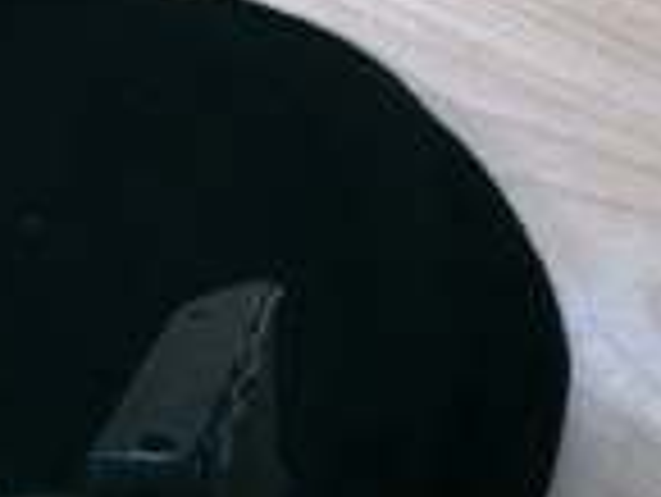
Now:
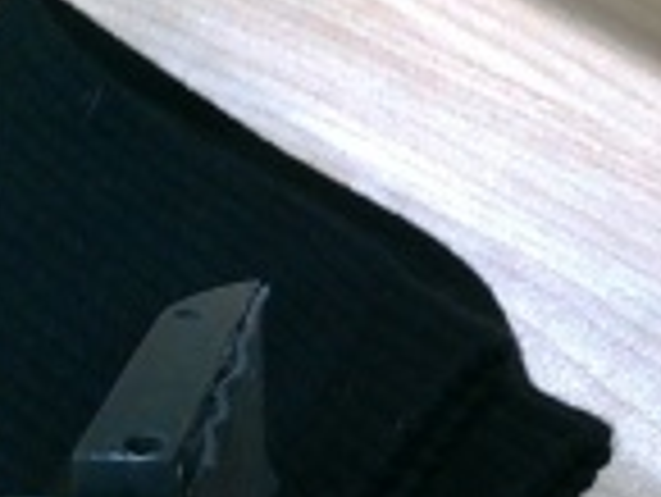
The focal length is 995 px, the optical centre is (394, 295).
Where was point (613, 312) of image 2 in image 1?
out of view
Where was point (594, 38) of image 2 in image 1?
out of view
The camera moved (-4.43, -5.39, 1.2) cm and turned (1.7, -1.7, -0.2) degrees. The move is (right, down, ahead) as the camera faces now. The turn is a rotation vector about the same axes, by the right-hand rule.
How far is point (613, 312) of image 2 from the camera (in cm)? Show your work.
Match in image 1: out of view, so can't triangulate
Estimated depth ≈ 15.6 cm
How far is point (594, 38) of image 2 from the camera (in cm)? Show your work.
Match in image 1: out of view, so can't triangulate
Estimated depth ≈ 17.1 cm
